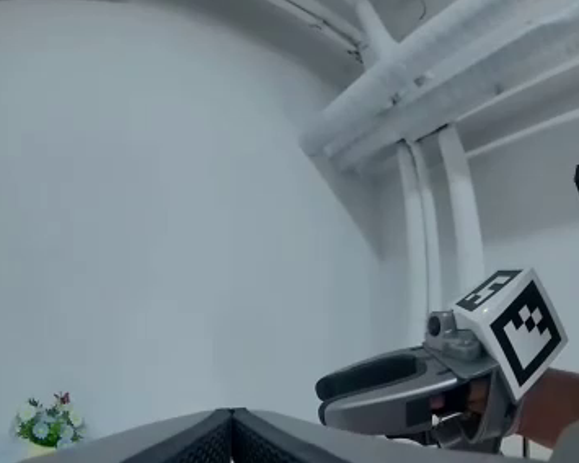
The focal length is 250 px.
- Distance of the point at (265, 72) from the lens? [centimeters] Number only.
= 125.7
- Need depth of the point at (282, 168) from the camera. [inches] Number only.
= 42.8
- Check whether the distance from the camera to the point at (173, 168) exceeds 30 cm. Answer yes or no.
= yes
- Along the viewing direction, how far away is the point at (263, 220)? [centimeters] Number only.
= 94.1
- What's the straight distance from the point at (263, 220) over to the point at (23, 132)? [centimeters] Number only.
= 91.4
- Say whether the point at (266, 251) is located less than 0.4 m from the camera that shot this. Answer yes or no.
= no
